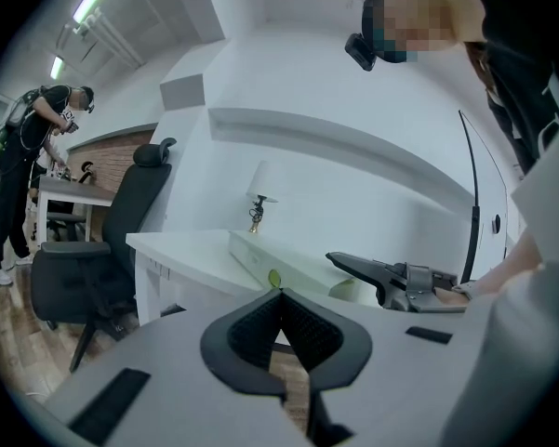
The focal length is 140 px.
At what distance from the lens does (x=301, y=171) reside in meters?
0.798

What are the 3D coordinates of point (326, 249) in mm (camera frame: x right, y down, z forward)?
(277, 154, 793)

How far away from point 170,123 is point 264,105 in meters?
0.653

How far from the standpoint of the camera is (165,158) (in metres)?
0.634

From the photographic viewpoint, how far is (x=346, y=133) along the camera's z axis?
682mm

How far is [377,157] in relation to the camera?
0.763m

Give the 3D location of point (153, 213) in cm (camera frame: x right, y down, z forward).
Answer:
(-74.8, -5.3, 66.4)

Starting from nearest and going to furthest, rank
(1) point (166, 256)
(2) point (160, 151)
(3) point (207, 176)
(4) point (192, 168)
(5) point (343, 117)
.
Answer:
(1) point (166, 256) → (2) point (160, 151) → (5) point (343, 117) → (4) point (192, 168) → (3) point (207, 176)

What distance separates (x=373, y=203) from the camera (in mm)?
770

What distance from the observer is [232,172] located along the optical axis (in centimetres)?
82.6

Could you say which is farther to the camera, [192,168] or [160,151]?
[192,168]

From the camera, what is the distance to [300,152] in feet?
2.612

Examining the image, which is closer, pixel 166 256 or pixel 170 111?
pixel 166 256

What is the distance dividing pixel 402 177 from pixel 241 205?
3.589 ft

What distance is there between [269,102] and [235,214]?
0.698 meters

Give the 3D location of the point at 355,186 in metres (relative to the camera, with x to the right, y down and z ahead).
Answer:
(0.465, -0.224, 0.777)

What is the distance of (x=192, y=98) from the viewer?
628 mm

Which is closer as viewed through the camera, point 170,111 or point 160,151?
point 160,151

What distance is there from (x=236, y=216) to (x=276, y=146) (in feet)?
1.644

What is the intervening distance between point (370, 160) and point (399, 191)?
0.290 meters

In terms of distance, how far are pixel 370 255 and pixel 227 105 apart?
128.3 centimetres

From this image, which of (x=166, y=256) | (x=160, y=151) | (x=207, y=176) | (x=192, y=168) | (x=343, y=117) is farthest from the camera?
(x=207, y=176)

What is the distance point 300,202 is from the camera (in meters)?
0.800
